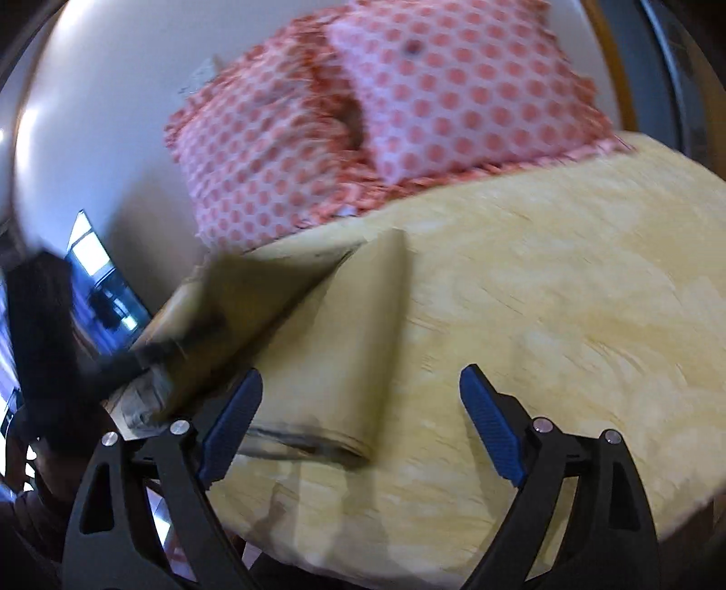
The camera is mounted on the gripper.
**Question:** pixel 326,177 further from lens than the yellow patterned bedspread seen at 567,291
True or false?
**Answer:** True.

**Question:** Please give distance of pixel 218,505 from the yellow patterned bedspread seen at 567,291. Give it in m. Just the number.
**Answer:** 0.259

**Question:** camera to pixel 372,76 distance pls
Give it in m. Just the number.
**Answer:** 0.333

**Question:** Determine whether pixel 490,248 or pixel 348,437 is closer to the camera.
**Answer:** pixel 348,437

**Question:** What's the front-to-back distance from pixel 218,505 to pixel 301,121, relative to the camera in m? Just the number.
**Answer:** 0.293

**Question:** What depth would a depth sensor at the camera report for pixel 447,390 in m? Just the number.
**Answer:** 0.132

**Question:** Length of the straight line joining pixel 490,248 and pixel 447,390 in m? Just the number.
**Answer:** 0.132

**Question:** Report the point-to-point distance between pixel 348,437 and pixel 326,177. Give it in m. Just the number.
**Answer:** 0.432

